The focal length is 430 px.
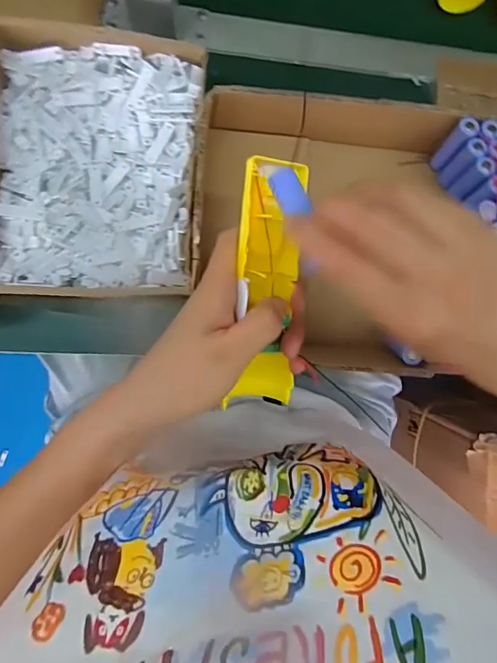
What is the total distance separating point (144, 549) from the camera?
0.235 metres

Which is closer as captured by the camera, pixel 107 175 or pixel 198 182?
pixel 198 182

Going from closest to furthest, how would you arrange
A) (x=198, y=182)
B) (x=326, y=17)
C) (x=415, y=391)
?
(x=198, y=182) → (x=326, y=17) → (x=415, y=391)

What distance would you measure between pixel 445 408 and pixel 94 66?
79.9 centimetres

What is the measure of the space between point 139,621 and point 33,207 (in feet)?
0.944

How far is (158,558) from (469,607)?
0.145 meters

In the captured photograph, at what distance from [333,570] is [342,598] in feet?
0.037

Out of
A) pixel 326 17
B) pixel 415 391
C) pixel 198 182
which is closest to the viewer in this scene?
pixel 198 182

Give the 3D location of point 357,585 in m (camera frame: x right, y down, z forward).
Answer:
(0.052, 0.116, 0.221)

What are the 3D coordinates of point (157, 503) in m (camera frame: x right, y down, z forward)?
(-0.048, 0.089, 0.252)

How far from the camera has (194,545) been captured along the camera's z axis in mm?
241

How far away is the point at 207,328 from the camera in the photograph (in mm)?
254

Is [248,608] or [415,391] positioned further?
[415,391]

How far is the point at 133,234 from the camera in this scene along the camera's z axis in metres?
0.358

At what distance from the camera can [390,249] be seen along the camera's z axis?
0.191 m

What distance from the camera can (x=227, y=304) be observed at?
0.882 ft

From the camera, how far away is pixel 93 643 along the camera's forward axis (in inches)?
8.23

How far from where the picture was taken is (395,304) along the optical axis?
7.75 inches

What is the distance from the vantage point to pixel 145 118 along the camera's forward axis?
35.4 centimetres

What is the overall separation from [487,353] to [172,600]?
0.659 feet

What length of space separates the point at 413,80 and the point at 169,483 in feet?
1.448

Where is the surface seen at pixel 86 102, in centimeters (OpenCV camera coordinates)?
(-13.6, -19.4, 34.7)

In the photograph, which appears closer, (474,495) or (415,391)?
(474,495)
